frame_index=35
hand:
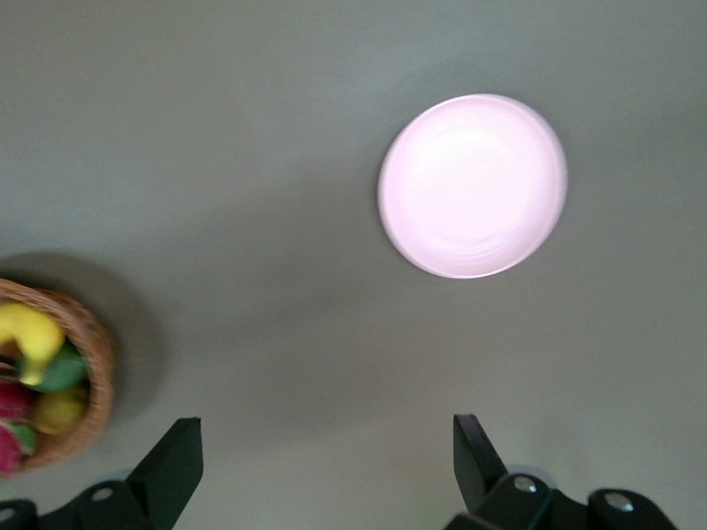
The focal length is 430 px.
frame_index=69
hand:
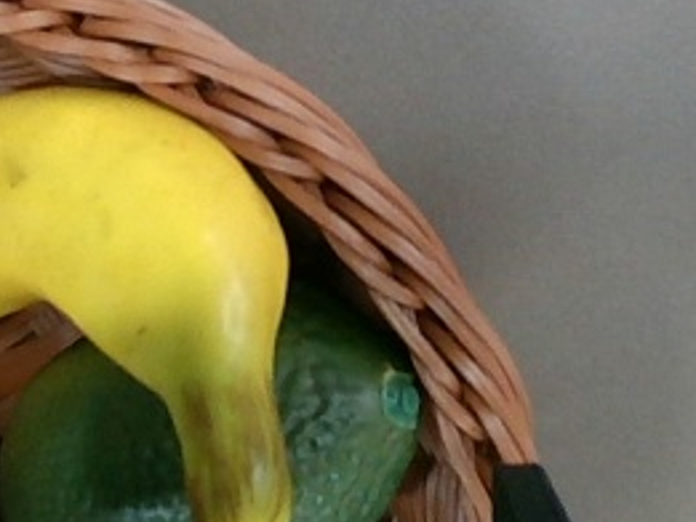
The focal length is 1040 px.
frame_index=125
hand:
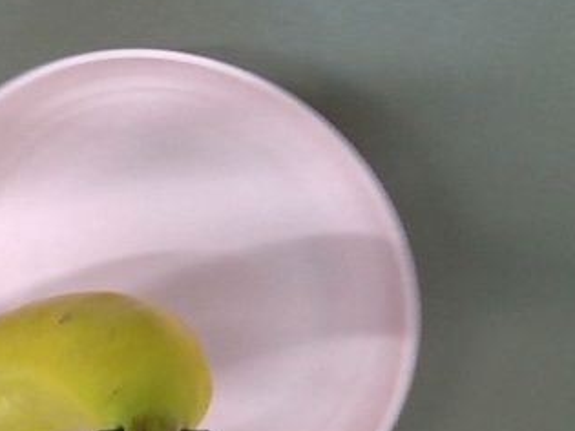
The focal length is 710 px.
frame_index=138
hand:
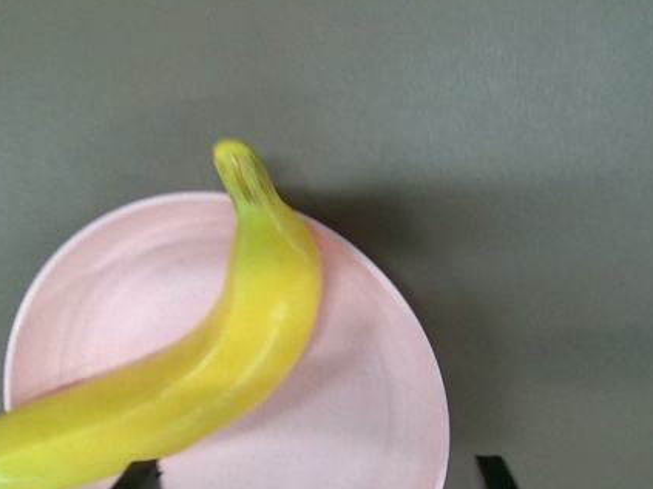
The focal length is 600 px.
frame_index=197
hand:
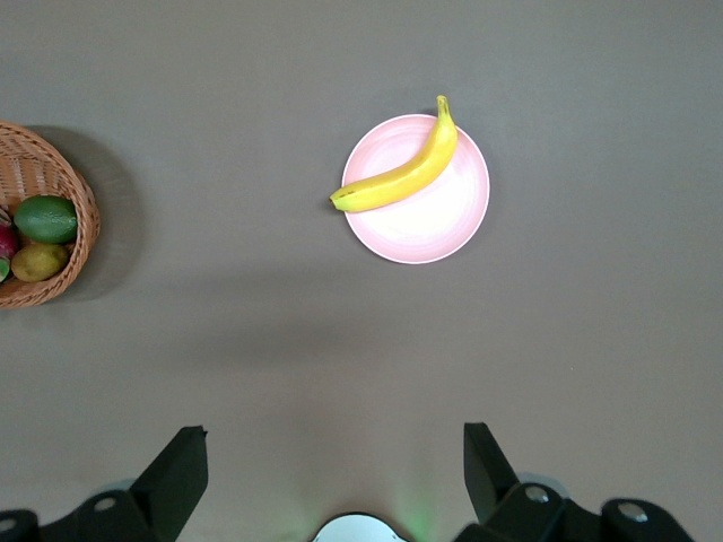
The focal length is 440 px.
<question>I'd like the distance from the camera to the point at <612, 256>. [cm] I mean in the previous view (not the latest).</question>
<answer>Approx. 24.0cm.</answer>
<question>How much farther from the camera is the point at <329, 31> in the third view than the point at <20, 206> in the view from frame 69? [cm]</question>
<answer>10.2cm.</answer>
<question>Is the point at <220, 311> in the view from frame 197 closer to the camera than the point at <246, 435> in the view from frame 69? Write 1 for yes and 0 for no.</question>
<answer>0</answer>
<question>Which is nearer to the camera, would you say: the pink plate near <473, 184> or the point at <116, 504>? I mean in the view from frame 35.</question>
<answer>The point at <116, 504>.</answer>
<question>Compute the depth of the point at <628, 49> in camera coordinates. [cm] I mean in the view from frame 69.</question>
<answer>Approx. 22.7cm.</answer>
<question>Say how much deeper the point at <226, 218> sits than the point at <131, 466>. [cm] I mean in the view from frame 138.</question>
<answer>Approx. 10.7cm.</answer>
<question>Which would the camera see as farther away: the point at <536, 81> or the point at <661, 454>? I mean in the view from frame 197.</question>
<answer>The point at <661, 454>.</answer>
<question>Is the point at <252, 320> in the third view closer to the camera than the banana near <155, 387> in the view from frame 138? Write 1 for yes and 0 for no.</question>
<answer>0</answer>
